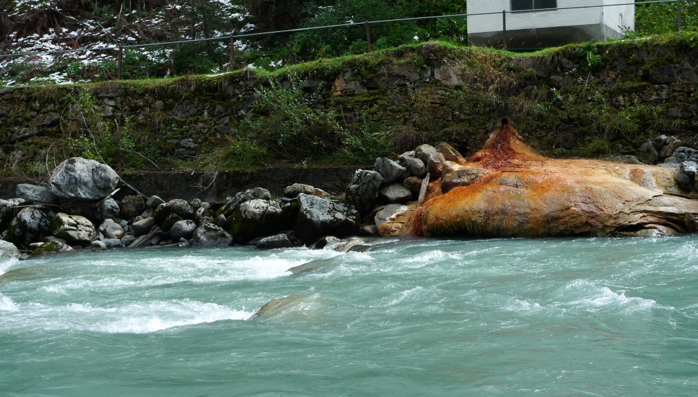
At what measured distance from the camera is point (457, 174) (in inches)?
432

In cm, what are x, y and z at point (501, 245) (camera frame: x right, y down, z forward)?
(201, 62, 875)

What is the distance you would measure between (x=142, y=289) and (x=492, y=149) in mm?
7729

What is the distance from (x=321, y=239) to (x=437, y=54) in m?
5.41

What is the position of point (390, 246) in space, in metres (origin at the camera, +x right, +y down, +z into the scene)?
(0.59, 0.69, 9.52)

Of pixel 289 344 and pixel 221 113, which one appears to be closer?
pixel 289 344

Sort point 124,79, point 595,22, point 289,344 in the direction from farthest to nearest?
point 124,79, point 595,22, point 289,344

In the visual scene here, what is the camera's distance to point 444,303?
562 centimetres

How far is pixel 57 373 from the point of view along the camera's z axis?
4156 mm

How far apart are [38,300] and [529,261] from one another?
5.21m

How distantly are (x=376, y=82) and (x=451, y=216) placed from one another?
495 centimetres

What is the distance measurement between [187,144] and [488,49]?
694cm

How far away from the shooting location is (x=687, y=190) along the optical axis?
9766 mm

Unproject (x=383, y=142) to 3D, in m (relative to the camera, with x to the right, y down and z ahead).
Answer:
(0.68, -1.12, 13.17)

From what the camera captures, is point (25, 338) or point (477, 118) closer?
point (25, 338)

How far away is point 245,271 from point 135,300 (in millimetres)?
1906

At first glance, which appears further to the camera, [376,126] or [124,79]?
[124,79]

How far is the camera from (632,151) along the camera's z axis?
1217 centimetres

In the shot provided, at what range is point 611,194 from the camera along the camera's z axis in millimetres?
9547

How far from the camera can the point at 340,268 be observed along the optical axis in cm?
770

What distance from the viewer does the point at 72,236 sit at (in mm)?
11555

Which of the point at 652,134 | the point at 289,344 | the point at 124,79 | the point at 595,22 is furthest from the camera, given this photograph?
the point at 124,79

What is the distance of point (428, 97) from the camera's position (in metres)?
13.6
